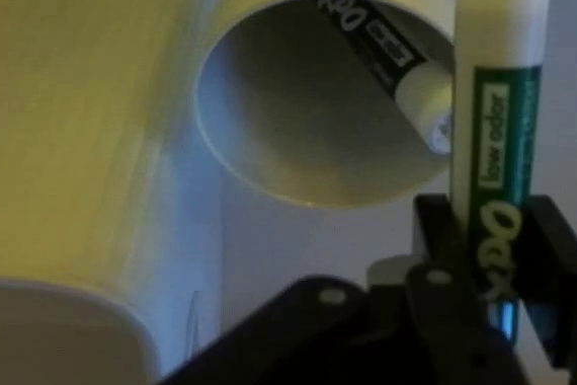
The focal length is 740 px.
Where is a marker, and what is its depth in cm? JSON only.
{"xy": [503, 1], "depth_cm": 14.4}
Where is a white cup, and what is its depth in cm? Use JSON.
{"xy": [310, 135], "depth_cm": 25.2}
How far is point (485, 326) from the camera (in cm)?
10.6
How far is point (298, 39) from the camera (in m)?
0.277
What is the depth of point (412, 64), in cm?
21.0
